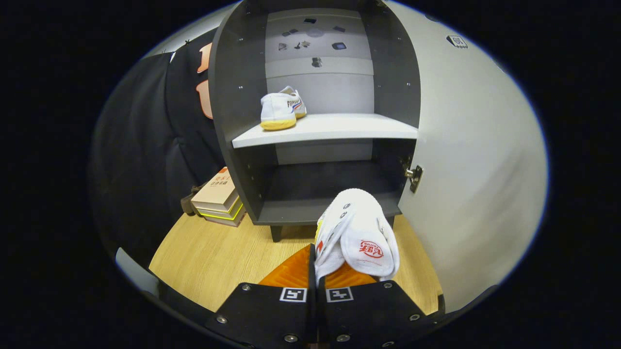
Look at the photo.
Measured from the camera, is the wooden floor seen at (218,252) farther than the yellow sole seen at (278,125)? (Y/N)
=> Y
